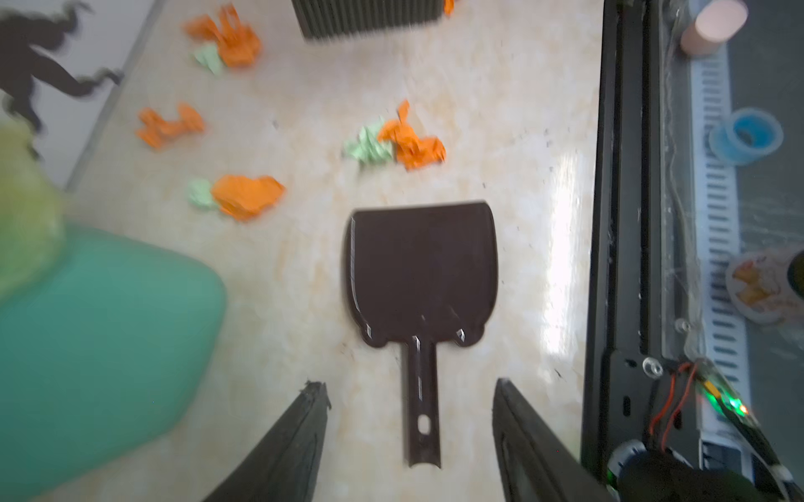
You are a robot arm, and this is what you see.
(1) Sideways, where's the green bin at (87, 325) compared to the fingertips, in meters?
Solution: left 0.208 meters
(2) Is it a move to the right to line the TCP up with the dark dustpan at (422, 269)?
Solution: yes
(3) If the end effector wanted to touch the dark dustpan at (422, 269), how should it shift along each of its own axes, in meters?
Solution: right 0.020 meters / down 0.080 meters / forward 0.203 meters
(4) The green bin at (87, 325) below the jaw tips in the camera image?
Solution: no
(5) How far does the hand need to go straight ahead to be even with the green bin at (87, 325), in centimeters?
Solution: 8.2 centimeters
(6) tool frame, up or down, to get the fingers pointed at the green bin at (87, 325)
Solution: down
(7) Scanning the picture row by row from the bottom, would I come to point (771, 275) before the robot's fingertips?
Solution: no
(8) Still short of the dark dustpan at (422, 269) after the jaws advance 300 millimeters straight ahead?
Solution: no
